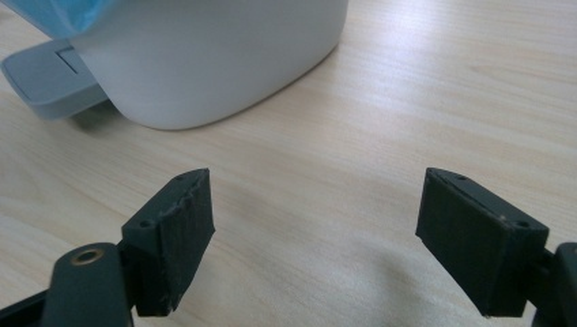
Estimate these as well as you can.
Behind pixel x=444, y=116, at a greater camera distance, sits pixel x=452, y=44, by 4.5 cm.
Looking through the camera, pixel x=193, y=98 is about 15.3 cm away.
Between pixel x=306, y=105 and pixel x=248, y=190, the one that comes first in depth is pixel x=248, y=190.
The distance between the lens and pixel x=467, y=170 is 14.5 cm.
The scene depth at pixel x=202, y=124 is 16.6 cm.
The distance of pixel x=306, y=105 from pixel x=248, y=190 is about 6.6 cm.
